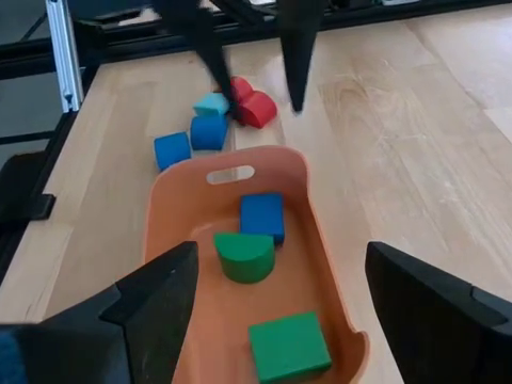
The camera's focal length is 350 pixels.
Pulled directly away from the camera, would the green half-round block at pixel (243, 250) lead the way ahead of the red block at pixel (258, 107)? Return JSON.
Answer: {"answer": "no"}
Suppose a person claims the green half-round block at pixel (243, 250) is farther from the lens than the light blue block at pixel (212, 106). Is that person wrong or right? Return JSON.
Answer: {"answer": "wrong"}
